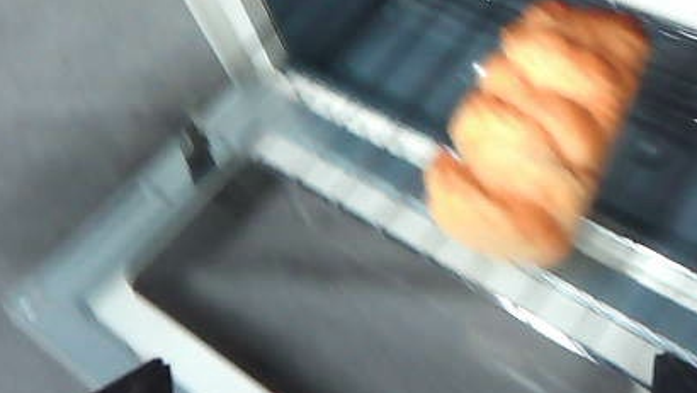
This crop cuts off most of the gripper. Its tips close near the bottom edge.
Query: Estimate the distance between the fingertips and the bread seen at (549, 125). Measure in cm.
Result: 16.6cm
